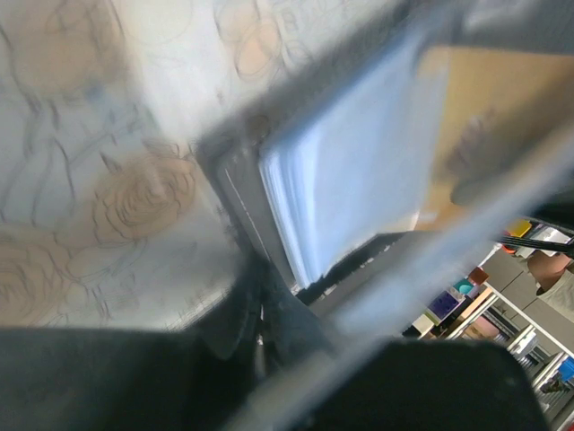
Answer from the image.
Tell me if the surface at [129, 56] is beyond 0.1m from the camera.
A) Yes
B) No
B)
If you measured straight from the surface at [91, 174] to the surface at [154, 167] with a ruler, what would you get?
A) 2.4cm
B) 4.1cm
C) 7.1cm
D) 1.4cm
D)
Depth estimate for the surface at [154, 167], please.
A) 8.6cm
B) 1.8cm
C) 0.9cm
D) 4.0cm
A)
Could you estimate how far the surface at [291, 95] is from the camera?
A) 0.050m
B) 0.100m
B)
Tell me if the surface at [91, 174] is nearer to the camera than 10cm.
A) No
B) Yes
B)
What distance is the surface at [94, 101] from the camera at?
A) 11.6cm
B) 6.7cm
B)
